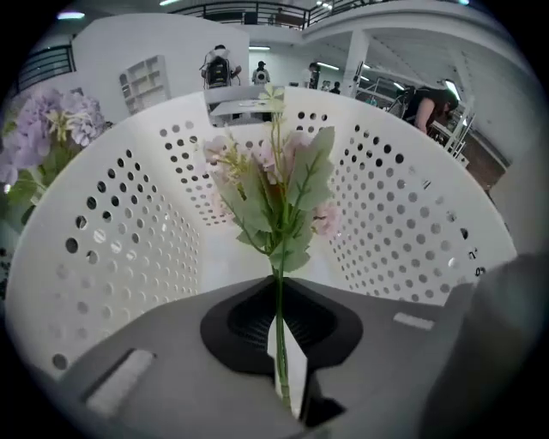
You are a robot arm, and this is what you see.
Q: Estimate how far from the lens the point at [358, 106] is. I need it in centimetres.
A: 11.0
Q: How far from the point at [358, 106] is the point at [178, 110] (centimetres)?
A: 20.0
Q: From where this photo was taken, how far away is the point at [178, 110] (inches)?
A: 3.6
